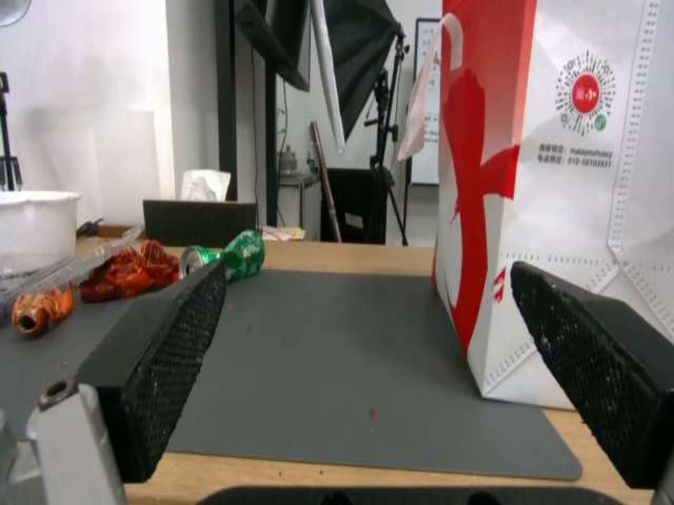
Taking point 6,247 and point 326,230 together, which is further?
point 326,230

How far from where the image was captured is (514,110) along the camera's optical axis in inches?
10.07

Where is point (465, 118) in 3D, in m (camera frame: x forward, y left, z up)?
(0.326, -0.123, 0.098)

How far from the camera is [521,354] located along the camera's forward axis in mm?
275

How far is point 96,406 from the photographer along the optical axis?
0.067m

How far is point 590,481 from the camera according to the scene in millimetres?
215

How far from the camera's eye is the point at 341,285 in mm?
566

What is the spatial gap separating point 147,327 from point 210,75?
1.063m

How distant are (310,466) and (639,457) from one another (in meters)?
0.190

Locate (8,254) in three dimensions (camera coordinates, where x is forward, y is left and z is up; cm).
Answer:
(53.7, 52.4, -0.1)

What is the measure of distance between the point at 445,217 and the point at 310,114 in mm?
2449

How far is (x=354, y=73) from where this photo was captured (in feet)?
4.341

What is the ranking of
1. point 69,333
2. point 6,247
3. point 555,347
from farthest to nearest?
point 6,247, point 69,333, point 555,347

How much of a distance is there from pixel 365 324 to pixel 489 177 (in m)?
0.207

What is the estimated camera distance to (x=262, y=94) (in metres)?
1.381

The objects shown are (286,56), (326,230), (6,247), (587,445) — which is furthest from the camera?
(326,230)

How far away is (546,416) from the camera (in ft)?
0.878

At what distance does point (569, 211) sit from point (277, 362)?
0.276 m

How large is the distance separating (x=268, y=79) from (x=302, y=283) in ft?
3.387

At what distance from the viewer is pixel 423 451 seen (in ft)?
0.774

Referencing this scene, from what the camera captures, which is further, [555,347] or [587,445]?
[587,445]

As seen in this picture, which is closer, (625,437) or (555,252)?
(625,437)

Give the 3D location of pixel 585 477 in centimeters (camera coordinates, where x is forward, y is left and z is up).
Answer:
(21.7, -16.0, -10.8)
